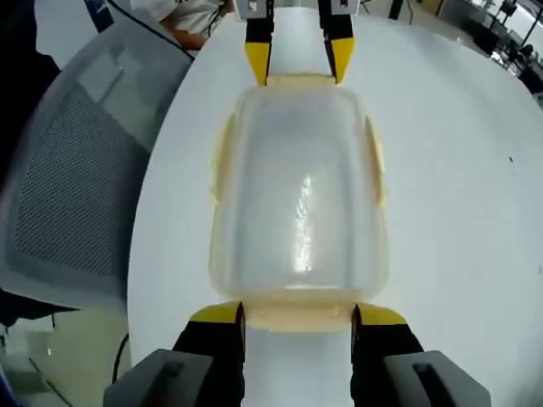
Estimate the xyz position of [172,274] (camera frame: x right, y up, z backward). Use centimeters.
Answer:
(-10.2, -7.1, -20.2)

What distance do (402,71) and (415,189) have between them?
0.247 m

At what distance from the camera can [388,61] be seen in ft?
0.987

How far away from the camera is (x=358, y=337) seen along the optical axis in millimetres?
72

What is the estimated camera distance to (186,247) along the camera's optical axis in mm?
211

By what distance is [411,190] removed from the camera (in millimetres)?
209

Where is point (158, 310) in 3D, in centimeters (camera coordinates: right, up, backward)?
(-12.1, -11.0, -18.9)

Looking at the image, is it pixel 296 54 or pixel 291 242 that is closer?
pixel 291 242

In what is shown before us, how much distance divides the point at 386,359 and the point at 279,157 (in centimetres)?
18.5

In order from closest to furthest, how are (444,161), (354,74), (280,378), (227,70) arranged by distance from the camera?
(280,378)
(444,161)
(354,74)
(227,70)

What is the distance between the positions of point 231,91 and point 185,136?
0.093 metres

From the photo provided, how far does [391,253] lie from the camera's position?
0.616ft

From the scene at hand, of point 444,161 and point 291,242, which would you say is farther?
point 444,161

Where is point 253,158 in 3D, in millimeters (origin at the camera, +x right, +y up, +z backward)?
(-17, 44, -211)

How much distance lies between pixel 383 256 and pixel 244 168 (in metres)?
0.157

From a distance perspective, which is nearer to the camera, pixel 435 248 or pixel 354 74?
pixel 435 248

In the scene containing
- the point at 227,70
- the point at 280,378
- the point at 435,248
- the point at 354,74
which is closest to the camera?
the point at 280,378

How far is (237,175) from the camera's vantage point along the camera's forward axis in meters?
0.207

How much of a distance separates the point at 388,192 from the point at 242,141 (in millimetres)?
162

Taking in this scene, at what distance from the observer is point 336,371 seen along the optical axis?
0.502 ft

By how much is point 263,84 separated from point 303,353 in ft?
0.804

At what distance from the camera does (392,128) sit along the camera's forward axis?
241 mm

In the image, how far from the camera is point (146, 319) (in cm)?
18.6
